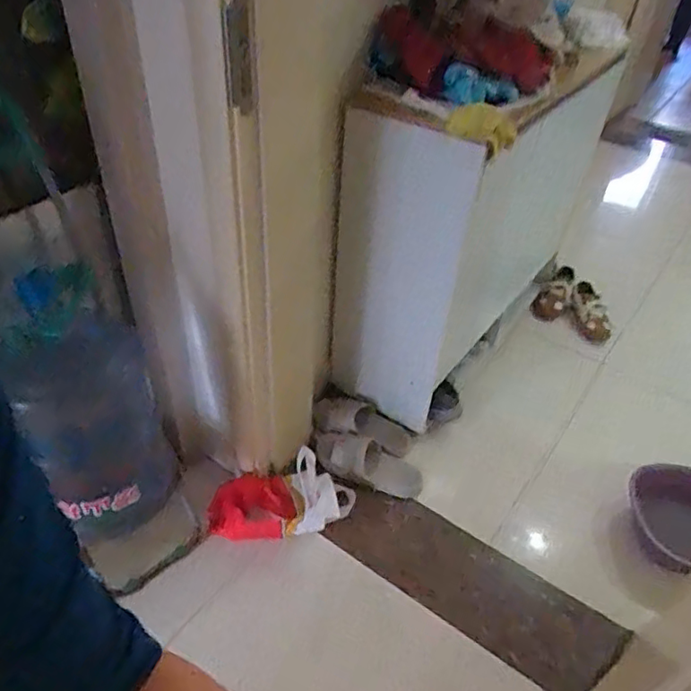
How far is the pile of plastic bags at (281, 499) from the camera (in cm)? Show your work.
Opposite edges: (210, 534), (333, 479)
True size ≈ 30.7 cm
Size in pixels = √((333 - 210)² + (534 - 479)²) = 135 px
Focal length ≈ 600 px
Distance = focal length · true size / size in pixels = 600 · 30.7 / 135 = 136.4 cm
